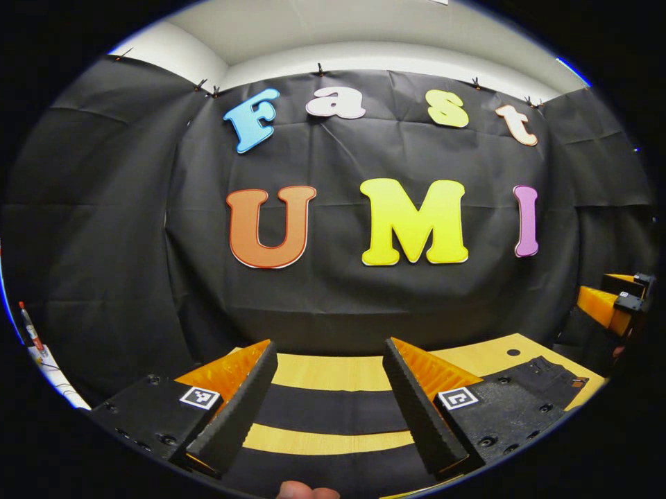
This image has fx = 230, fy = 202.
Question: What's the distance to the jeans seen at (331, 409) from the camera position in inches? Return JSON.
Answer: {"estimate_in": 13.3}

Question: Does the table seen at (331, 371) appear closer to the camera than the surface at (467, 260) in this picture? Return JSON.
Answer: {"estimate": true}

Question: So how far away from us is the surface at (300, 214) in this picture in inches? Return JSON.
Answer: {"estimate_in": 24.8}

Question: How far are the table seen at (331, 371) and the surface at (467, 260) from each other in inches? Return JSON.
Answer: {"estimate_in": 21.7}

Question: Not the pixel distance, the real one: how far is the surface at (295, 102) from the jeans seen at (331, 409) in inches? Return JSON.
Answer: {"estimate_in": 39.6}

